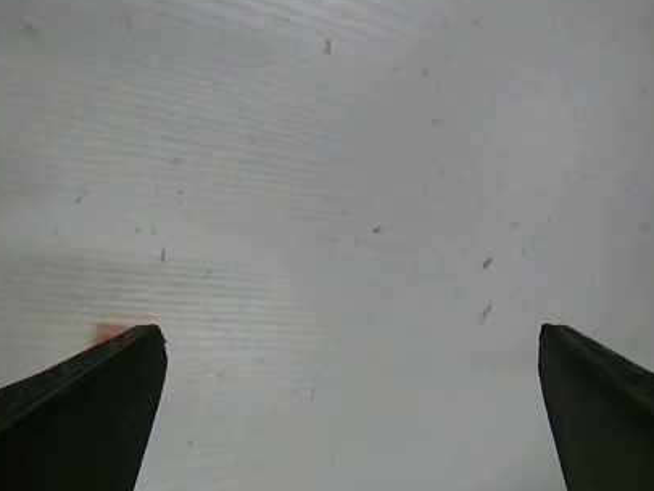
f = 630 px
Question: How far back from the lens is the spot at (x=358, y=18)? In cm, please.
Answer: Depth: 21.5 centimetres.

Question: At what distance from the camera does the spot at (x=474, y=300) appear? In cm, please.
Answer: 29.5 centimetres, roughly.

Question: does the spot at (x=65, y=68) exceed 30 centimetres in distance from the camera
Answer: no

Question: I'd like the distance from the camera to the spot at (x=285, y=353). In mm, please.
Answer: The spot at (x=285, y=353) sits about 245 millimetres away.

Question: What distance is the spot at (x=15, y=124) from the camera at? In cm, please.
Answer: Looks like 17.3 centimetres.

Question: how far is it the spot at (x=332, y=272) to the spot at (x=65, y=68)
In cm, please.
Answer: 11.6 centimetres

